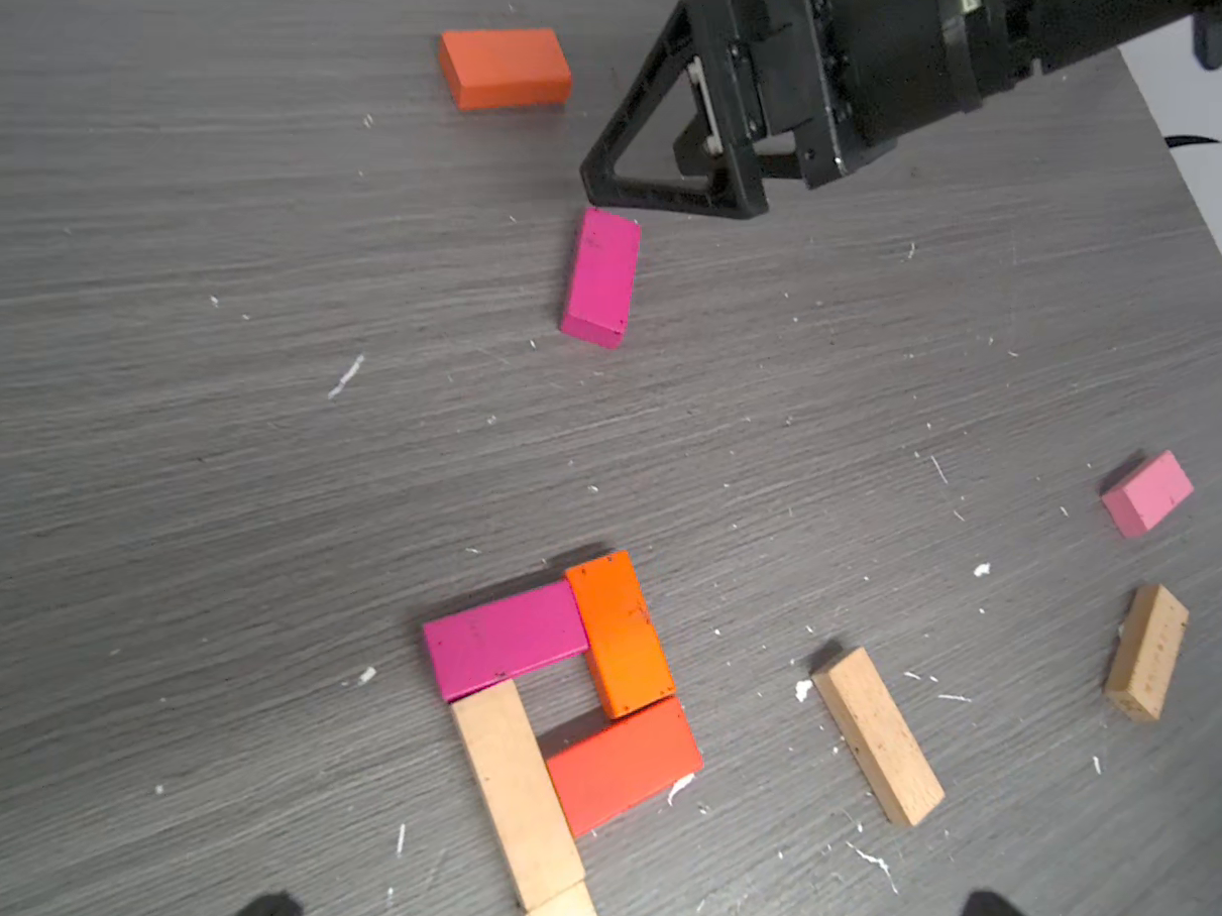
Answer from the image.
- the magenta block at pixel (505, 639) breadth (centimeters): 3
